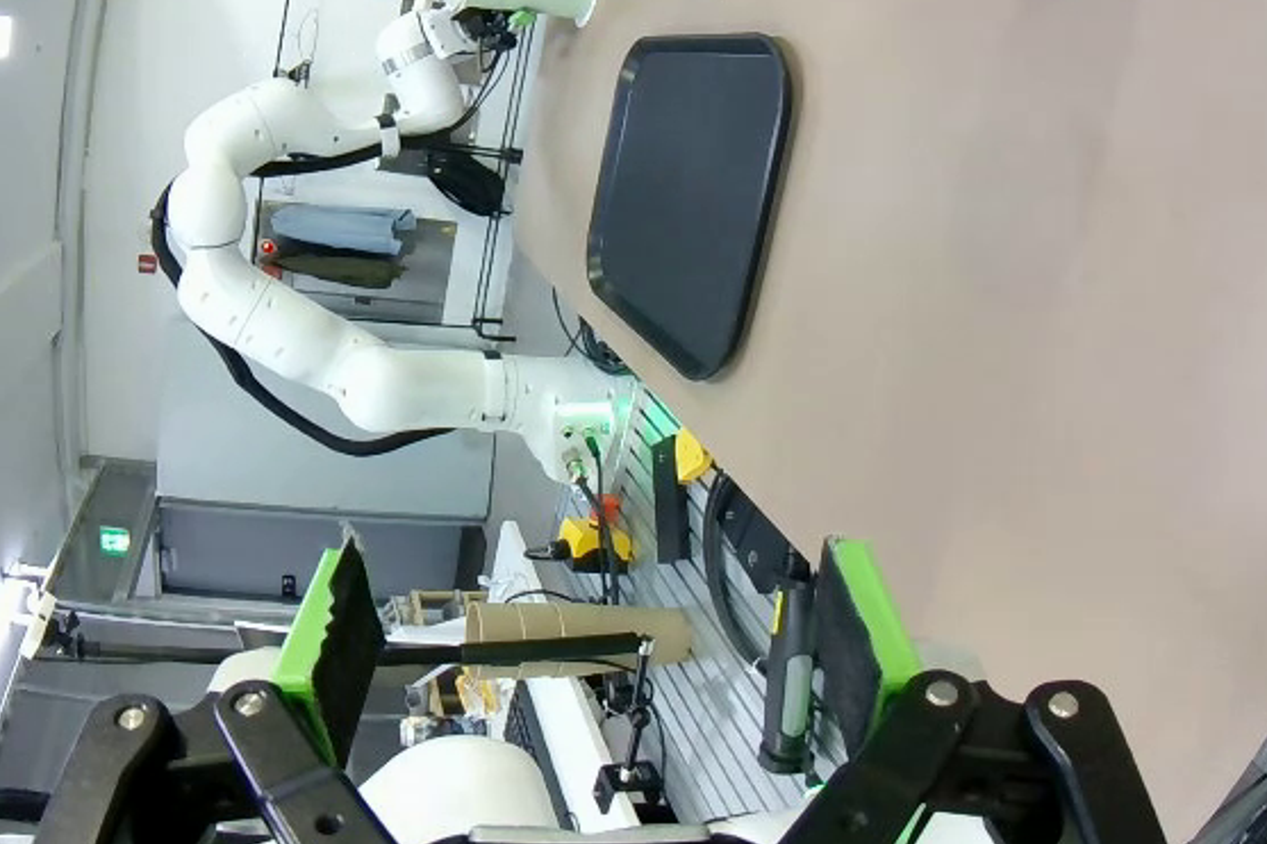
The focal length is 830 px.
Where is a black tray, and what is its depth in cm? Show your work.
Position in the image: (701, 101)
Opposite edges: (654, 347), (716, 37)
Apparent size = √((716 - 654)² + (347 - 37)²) = 316 px
Real size ≈ 26.4 cm
Distance from the camera = focal length × real size / apparent size = 830 × 26.4 / 316 = 69.3 cm
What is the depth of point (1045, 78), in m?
0.329
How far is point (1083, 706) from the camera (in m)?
0.087
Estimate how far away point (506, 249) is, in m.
4.618
